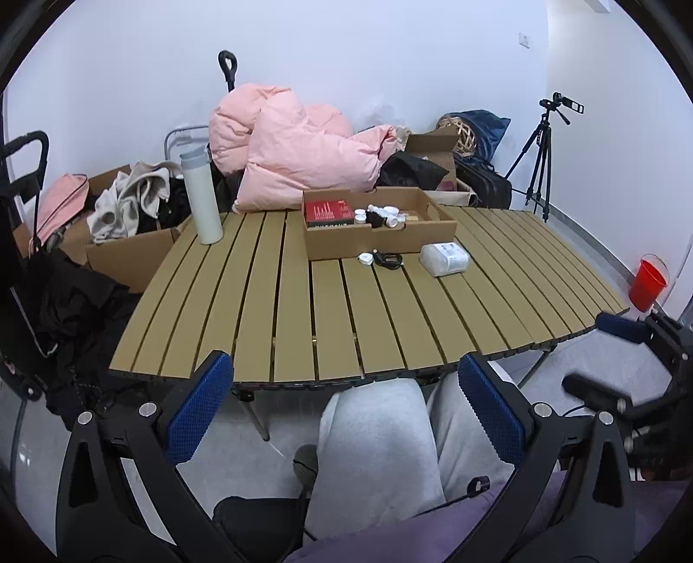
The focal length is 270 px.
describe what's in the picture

A wide-angle view of a slatted tan table holding an open box of small items, with a pink puffy bundle behind it, a black tripod at the right and dark gripper arms in the foreground.

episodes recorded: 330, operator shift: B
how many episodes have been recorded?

330 episodes

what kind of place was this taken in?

indoor room with plain white walls

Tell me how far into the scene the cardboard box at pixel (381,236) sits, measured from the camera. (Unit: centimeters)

49.8 cm

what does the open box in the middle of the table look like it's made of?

brown cardboard

